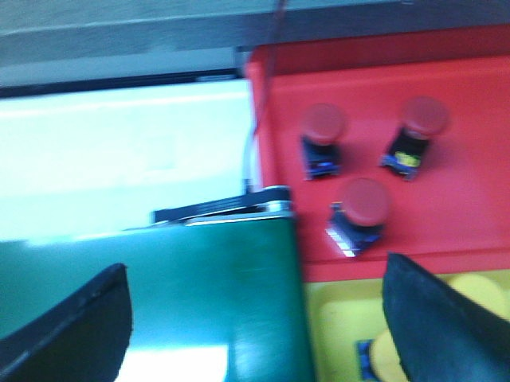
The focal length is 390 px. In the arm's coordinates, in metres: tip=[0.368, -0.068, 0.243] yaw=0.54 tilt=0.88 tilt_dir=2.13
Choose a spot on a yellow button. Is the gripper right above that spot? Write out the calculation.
Yellow button: at (382, 354)
Spot straight below the gripper: (268, 352)
Error right in the picture ≈ 0.070 m
Error up in the picture ≈ -0.002 m
Picture right, in the arm's axes = (cos(yaw), sin(yaw)) = (cos(0.54), sin(0.54)) = (0.858, 0.514)
Picture up, in the arm's axes = (-sin(yaw), cos(yaw)) = (-0.514, 0.858)
Move = error right × picture right + error up × picture up = 0.070 × (0.858, 0.514) + (-0.002) × (-0.514, 0.858) = (0.061, 0.034) m
Goal = tip + move = (0.368, -0.068) + (0.061, 0.034) = (0.429, -0.034) m
Distance to move = √(0.061² + 0.034²) = 0.070 m
Lined up (within 0.02 m)? 0.070 ≥ 0.02, so no
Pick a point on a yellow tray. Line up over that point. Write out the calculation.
Yellow tray: at (339, 326)
Spot straight below the gripper: (268, 352)
Error right in the picture ≈ 0.058 m
Error up in the picture ≈ 0.026 m
Picture right, in the arm's axes = (cos(yaw), sin(yaw)) = (cos(0.54), sin(0.54)) = (0.858, 0.514)
Picture up, in the arm's axes = (-sin(yaw), cos(yaw)) = (-0.514, 0.858)
Move = error right × picture right + error up × picture up = 0.058 × (0.858, 0.514) + 0.026 × (-0.514, 0.858) = (0.036, 0.052) m
Goal = tip + move = (0.368, -0.068) + (0.036, 0.052) = (0.404, -0.016) m
Distance to move = √(0.036² + 0.052²) = 0.063 m
Lined up already (within 0.02 m)? 0.063 ≥ 0.02, so no
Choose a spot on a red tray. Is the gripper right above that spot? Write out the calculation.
Red tray: at (471, 199)
Spot straight below the gripper: (268, 352)
Error right in the picture ≈ 0.186 m
Error up in the picture ≈ 0.132 m
Picture right, in the arm's axes = (cos(yaw), sin(yaw)) = (cos(0.54), sin(0.54)) = (0.858, 0.514)
Picture up, in the arm's axes = (-sin(yaw), cos(yaw)) = (-0.514, 0.858)
Move = error right × picture right + error up × picture up = 0.186 × (0.858, 0.514) + 0.132 × (-0.514, 0.858) = (0.092, 0.209) m
Goal = tip + move = (0.368, -0.068) + (0.092, 0.209) = (0.460, 0.141) m
Distance to move = √(0.092² + 0.209²) = 0.228 m
Lined up (within 0.02 m)? 0.228 ≥ 0.02, so no
